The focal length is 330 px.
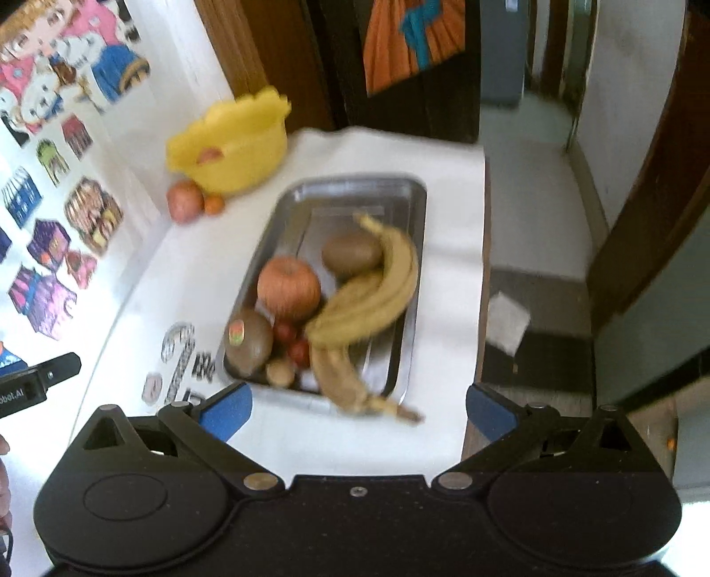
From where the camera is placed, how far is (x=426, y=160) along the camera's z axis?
46.1cm

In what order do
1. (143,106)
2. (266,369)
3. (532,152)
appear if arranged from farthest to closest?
(532,152) → (143,106) → (266,369)

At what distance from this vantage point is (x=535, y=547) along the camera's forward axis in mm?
35

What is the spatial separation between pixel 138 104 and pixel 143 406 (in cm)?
44.9

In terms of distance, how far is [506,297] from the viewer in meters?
1.016

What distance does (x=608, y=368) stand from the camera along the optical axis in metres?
0.728

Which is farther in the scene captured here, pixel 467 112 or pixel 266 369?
pixel 467 112

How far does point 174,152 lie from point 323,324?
1.372 ft

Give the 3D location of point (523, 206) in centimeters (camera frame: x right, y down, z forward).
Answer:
(67.9, -40.7, 119.0)

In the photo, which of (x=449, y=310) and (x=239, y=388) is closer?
(x=239, y=388)

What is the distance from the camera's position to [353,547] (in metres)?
0.040

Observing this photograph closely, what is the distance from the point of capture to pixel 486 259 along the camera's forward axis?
0.361 meters

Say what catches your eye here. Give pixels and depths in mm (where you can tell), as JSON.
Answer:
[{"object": "yellow bowl", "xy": [231, 147]}, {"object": "doorway", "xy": [543, 140], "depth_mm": 1386}, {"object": "orange-red apple", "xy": [289, 286], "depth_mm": 323}, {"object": "steel tray", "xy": [412, 208], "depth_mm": 402}, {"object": "sticker", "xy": [236, 332], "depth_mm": 307}]

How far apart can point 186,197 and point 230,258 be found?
135 mm

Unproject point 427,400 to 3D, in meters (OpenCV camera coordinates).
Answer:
(0.065, 0.087, 0.294)

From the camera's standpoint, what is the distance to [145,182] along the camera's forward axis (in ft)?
1.398

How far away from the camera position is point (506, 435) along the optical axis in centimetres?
7.2

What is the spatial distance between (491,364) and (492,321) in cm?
14.4
